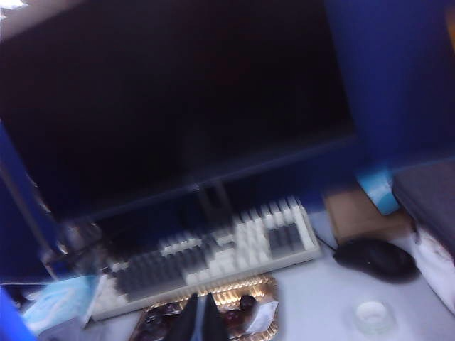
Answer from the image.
(1) How much further along its pointing direction must the tool tip go to reach the level of the black mouse, in centimetres? Reply in plain English.
Solution: About 28.0 centimeters.
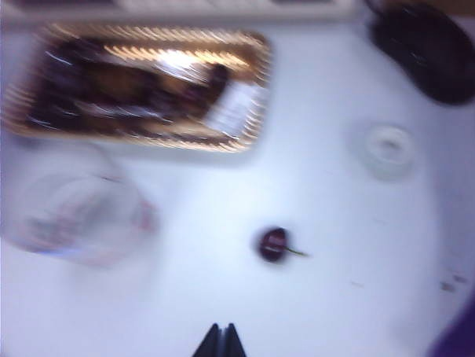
(2) How much further along its pointing direction must the tool tip go to reach the level of the black mouse, in centimetres? Reply in plain English.
Solution: About 27.8 centimeters.
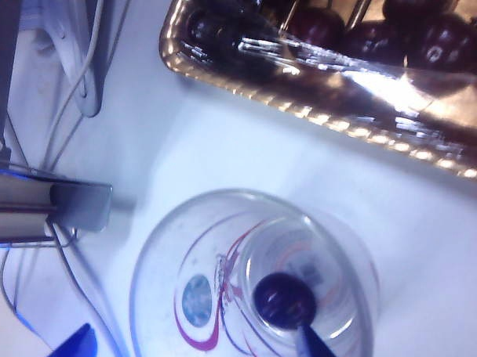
(3) How much further along its pointing direction must the tool tip go to reach the level of the foil tray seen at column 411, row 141, in centimetres? Reply in plain English.
Solution: About 7.8 centimeters.
